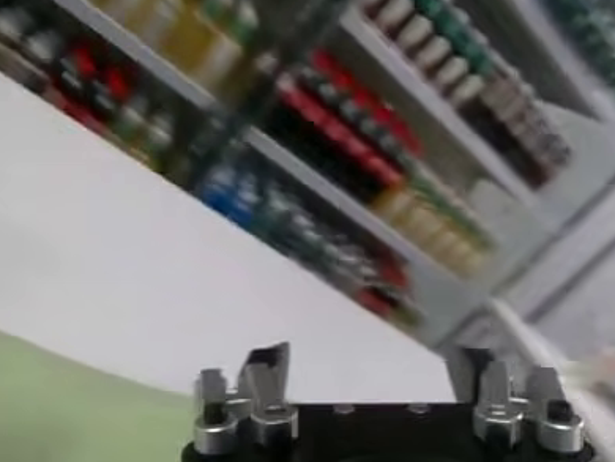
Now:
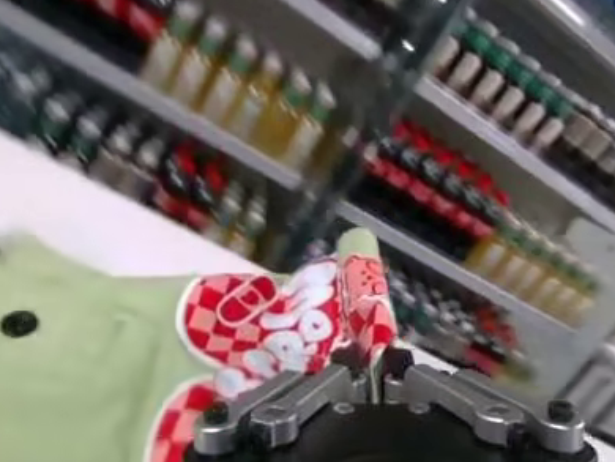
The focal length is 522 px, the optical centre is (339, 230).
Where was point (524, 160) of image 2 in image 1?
[439, 111]
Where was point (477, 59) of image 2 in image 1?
[407, 1]
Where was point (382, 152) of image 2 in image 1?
[300, 83]
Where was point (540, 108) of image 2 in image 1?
[462, 62]
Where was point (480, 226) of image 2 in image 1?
[389, 172]
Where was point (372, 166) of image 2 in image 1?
[288, 96]
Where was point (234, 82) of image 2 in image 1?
out of view
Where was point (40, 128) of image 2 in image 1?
out of view
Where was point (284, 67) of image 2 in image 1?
out of view
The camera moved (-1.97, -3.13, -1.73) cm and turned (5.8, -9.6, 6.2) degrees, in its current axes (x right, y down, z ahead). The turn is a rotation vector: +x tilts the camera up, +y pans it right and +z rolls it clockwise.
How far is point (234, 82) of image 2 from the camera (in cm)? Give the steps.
Match in image 1: out of view, so can't triangulate
Depth by eye ≈ 119.4 cm
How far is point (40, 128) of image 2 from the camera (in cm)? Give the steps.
Match in image 1: out of view, so can't triangulate
Depth by eye ≈ 116.6 cm
